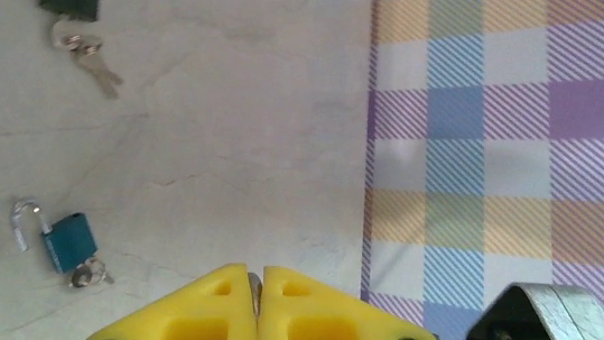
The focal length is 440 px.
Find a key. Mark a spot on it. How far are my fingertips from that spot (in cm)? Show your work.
Where the fingertips would meet: at (256, 292), depth ≈ 9.3 cm
Key: at (85, 56), depth ≈ 25.9 cm
Ahead = object depth - fingertip depth = 25.9 - 9.3 = 16.6 cm
Right of the fingertips ≈ -9.9 cm
Down from the fingertips ≈ -7.6 cm
Straight-line distance = sqrt(ahead^2 + right^2 + down^2) = sqrt(16.6^2 + (-9.9)^2 + (-7.6)^2) = 20.8 cm
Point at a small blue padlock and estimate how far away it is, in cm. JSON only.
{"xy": [71, 245], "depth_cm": 23.8}
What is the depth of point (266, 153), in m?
0.437
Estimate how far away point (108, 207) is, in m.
0.273
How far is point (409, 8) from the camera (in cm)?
79.3
